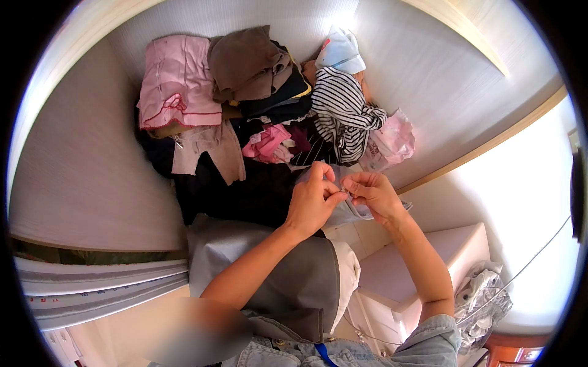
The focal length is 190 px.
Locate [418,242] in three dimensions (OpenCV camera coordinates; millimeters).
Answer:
(196, 78, 257)

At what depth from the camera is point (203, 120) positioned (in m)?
0.388

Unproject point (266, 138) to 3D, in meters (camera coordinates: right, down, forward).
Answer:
(-0.093, -0.171, 0.554)

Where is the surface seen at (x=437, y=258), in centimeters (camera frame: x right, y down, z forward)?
(23.8, 10.9, 24.3)

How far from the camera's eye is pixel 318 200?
27.2 centimetres

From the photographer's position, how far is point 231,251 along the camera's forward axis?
0.380 metres

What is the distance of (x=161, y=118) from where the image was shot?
1.039ft

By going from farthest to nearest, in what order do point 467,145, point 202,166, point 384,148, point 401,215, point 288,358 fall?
point 384,148 > point 202,166 > point 467,145 > point 401,215 > point 288,358

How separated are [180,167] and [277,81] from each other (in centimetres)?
32.3

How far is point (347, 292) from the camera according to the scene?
1.137 feet

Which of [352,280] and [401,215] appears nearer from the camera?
[401,215]

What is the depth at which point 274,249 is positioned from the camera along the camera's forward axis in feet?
0.882

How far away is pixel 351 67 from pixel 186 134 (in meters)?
0.524

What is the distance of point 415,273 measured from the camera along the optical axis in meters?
0.260

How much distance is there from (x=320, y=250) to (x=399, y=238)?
0.479ft

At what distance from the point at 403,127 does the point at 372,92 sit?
0.598 ft

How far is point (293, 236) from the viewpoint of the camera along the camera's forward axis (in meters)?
0.274

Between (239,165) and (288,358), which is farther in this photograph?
(239,165)

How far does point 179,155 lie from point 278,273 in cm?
37.6

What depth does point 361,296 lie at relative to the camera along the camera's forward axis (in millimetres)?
460

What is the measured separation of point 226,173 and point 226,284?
0.344 meters

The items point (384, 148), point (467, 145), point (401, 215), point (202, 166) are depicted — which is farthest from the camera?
point (384, 148)
